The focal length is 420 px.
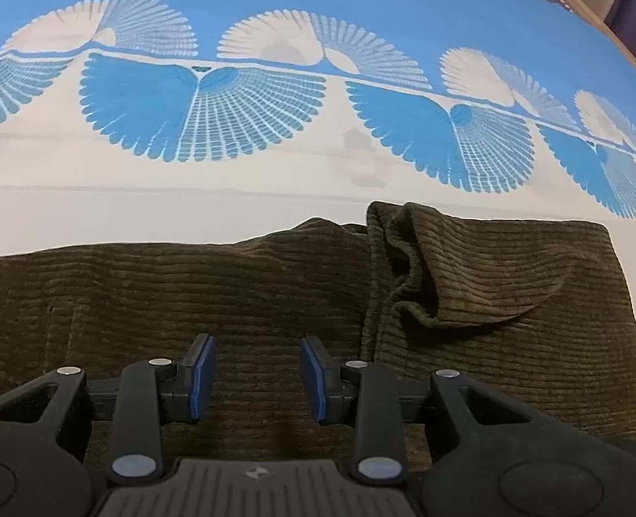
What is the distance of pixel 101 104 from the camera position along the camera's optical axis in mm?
353

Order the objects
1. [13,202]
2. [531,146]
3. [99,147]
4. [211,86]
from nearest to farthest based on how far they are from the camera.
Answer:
[13,202] → [99,147] → [211,86] → [531,146]

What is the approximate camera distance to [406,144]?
42.6cm

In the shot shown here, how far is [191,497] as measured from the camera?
5.3cm

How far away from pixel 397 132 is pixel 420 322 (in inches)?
9.44

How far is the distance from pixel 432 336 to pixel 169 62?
15.16 inches

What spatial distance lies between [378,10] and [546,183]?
0.37m

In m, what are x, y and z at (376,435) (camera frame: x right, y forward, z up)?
(0.012, 0.073, -0.033)

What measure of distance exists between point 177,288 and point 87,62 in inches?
12.63

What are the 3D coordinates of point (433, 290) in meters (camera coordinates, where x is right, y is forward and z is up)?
(0.079, 0.278, -0.022)

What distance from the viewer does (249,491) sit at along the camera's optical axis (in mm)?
56

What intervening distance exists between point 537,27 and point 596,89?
204mm

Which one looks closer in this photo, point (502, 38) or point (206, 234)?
point (206, 234)

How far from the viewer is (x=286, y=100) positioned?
1.360 feet

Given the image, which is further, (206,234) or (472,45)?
(472,45)

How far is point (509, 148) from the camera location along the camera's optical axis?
476 mm

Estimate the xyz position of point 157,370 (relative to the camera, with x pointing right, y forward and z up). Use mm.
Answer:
(-40, 97, -28)

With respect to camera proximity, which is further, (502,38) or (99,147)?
(502,38)

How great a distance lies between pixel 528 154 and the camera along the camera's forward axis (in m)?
0.48

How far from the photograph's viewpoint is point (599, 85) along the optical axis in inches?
27.34

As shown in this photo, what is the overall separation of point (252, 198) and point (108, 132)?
6.01 inches

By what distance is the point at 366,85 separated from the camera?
1.522 ft

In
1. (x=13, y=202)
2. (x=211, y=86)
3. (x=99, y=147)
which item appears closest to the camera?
(x=13, y=202)
